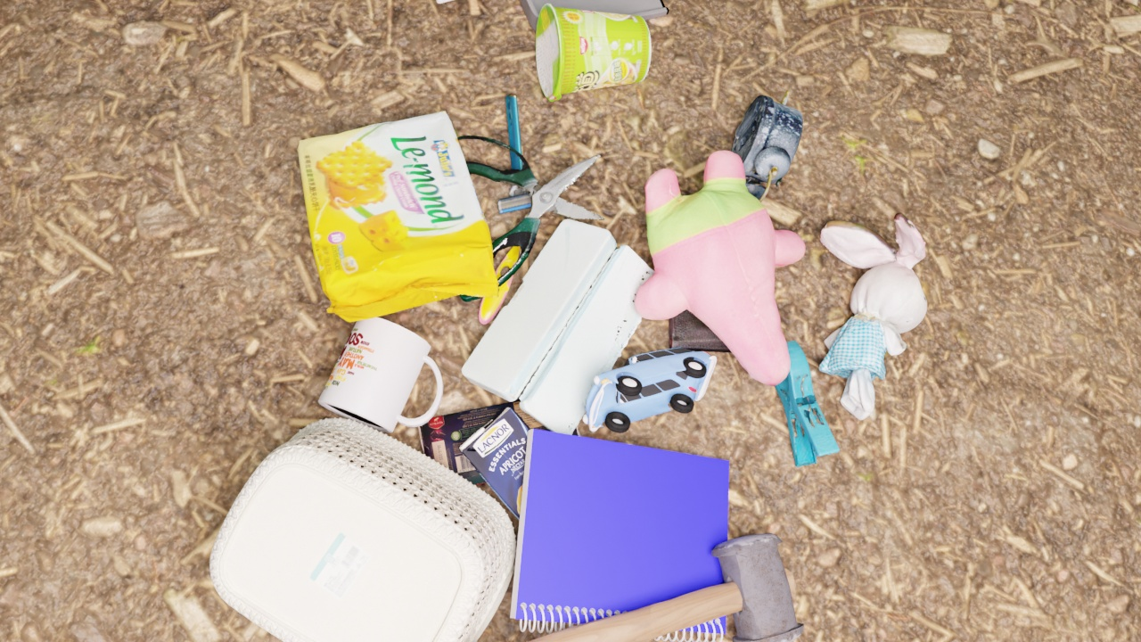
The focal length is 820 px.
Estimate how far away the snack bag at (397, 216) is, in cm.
79.4
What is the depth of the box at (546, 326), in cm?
80.9
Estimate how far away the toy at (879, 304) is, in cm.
83.3
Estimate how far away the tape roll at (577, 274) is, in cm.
85.4
